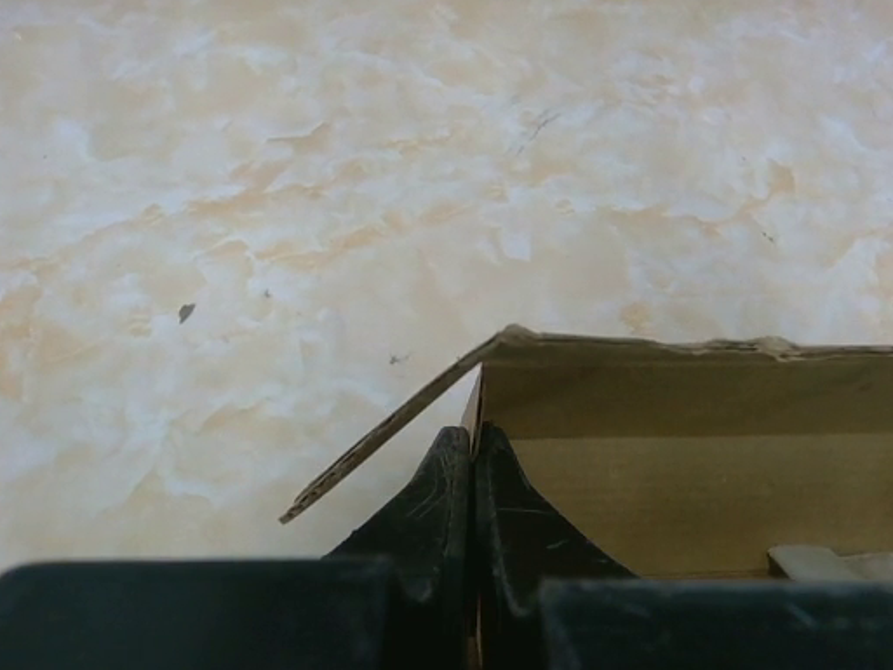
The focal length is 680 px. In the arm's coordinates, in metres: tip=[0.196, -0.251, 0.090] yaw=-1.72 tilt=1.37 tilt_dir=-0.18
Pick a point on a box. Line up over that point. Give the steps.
Box: at (695, 460)
Where the gripper would land: (438, 536)
Offset right in the image ≈ 0.079 m
Offset up in the image ≈ 0.020 m
Image right, in the arm's axes = (cos(yaw), sin(yaw)) = (cos(-1.72), sin(-1.72)) = (-0.149, -0.989)
Image up, in the arm's axes = (-sin(yaw), cos(yaw)) = (0.989, -0.149)
Move = offset right * image right + offset up * image up = 0.079 * (-0.149, -0.989) + 0.020 * (0.989, -0.149) = (0.008, -0.081) m
New position = tip + move = (0.196, -0.251) + (0.008, -0.081) = (0.204, -0.332) m
Distance to move = sqrt(0.008^2 + (-0.081)^2) = 0.081 m
Lined up already (within 0.02 m)? 0.081 >= 0.02, so no
